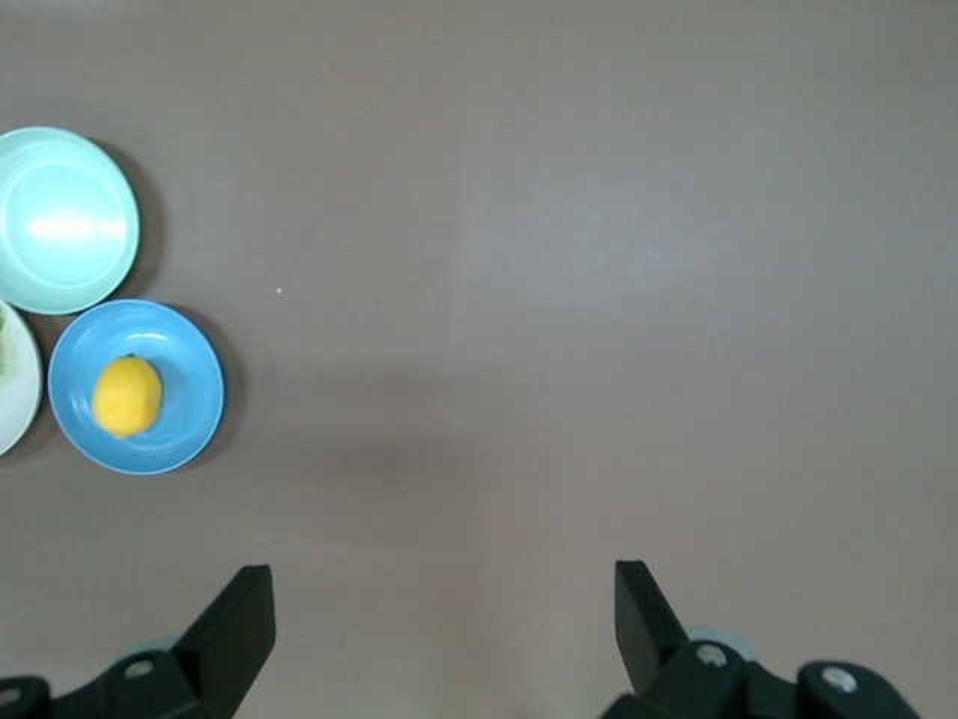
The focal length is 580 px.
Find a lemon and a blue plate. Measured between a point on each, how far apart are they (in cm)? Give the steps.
Lemon: at (127, 390), depth ≈ 60.3 cm
Blue plate: at (141, 328), depth ≈ 64.6 cm
Difference in the image plane ≈ 6.8 cm
Depth difference = 64.6 - 60.3 = 4.3 cm
Distance = sqrt(difference in the image plane^2 + depth difference^2) = sqrt(6.8^2 + 4.3^2) = 8.0 cm
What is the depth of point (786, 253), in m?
0.627
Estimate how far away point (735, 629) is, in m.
0.682
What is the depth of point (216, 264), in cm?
64.8
